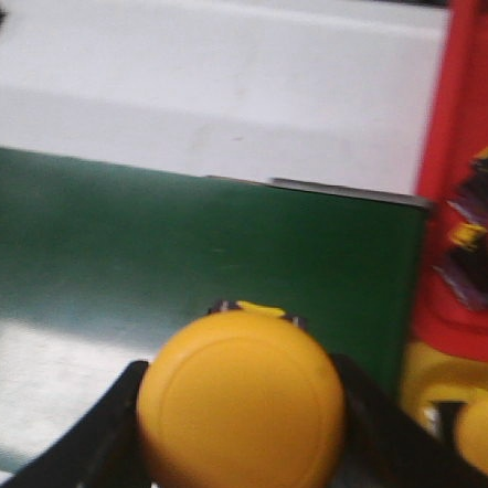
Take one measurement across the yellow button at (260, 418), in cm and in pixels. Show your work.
Real span: about 3.5 cm
Edges: (139, 418), (343, 418)
Apparent span = 343 - 139 = 204 px
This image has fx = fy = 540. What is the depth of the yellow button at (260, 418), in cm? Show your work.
Distance = focal length * real span / apparent span = 540 * 3.5 / 204 = 9.3 cm
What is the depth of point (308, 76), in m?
0.36
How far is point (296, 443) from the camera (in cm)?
9.0
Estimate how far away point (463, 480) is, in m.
0.07
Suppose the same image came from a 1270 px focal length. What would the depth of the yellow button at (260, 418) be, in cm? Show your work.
Distance = focal length * real span / apparent span = 1270 * 3.5 / 204 = 21.8 cm
